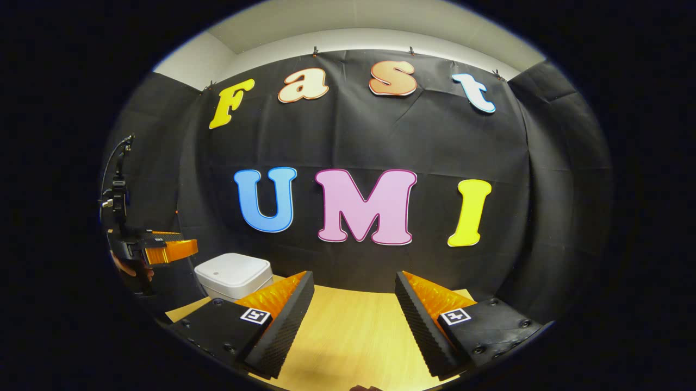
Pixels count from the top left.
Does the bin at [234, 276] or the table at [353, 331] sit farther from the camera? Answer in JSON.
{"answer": "table"}
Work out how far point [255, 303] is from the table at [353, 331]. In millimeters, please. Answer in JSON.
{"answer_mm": 682}
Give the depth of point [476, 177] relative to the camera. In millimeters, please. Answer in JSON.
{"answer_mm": 588}
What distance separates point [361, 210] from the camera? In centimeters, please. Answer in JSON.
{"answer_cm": 70.0}
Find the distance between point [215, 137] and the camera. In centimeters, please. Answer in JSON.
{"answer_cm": 72.9}
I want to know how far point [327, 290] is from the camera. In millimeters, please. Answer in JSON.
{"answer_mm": 808}
